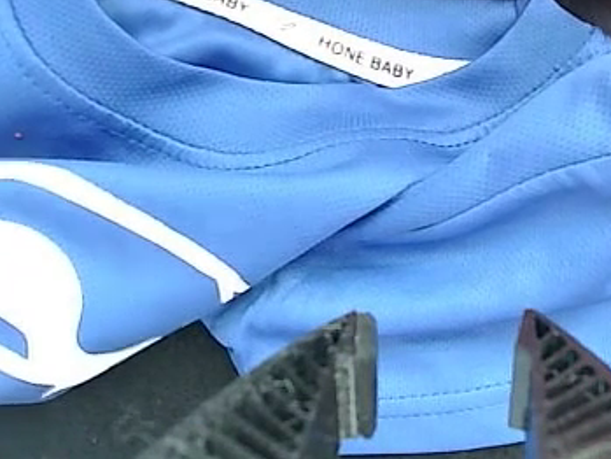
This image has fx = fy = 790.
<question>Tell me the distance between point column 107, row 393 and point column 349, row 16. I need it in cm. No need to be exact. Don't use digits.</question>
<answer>thirteen centimetres</answer>
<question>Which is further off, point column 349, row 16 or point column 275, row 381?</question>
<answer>point column 349, row 16</answer>
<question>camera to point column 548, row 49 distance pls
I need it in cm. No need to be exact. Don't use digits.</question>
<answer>nineteen centimetres</answer>
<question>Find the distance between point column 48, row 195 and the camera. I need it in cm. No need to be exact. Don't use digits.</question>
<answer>nineteen centimetres</answer>
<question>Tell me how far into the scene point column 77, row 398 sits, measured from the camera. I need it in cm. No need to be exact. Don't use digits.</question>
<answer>twenty-five centimetres</answer>
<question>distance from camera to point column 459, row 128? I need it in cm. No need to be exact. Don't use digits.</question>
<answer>nineteen centimetres</answer>
